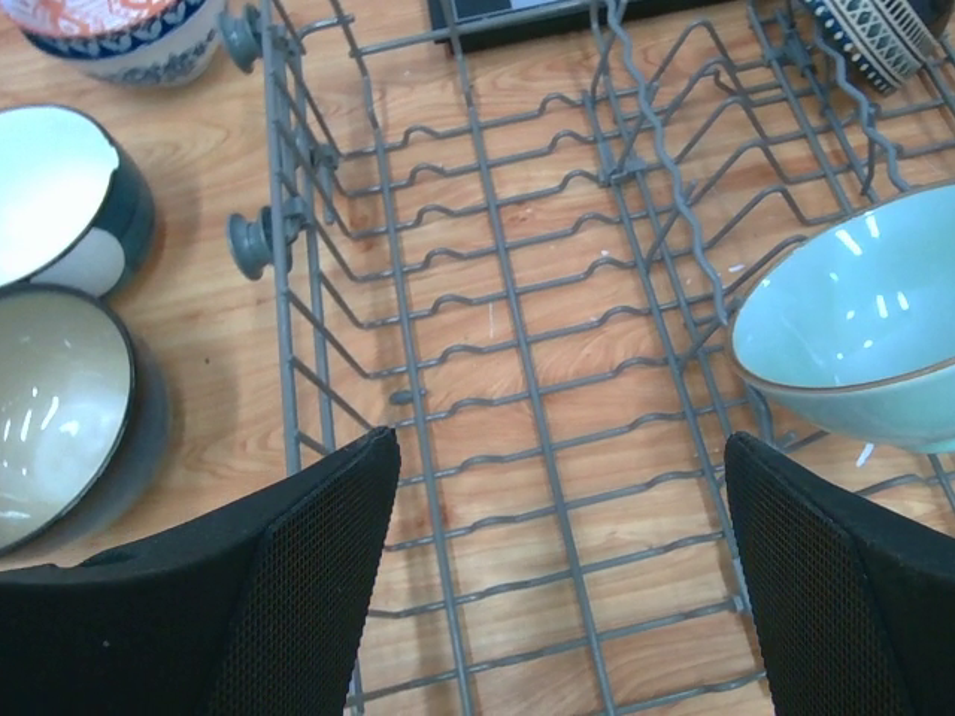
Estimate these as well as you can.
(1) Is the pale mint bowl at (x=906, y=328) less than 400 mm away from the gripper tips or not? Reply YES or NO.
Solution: YES
